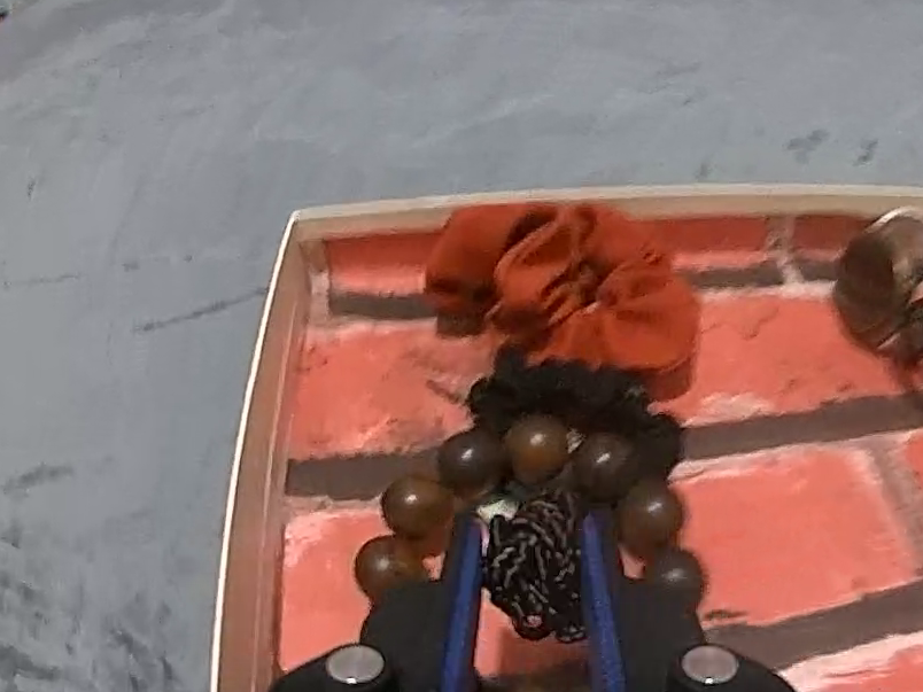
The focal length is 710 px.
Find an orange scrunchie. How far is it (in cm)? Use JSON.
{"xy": [560, 279], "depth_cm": 23.6}
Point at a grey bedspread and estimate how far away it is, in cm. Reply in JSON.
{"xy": [31, 413], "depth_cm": 23.3}
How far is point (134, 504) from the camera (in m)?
0.21
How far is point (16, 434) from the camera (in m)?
0.23
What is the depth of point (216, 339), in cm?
26.4
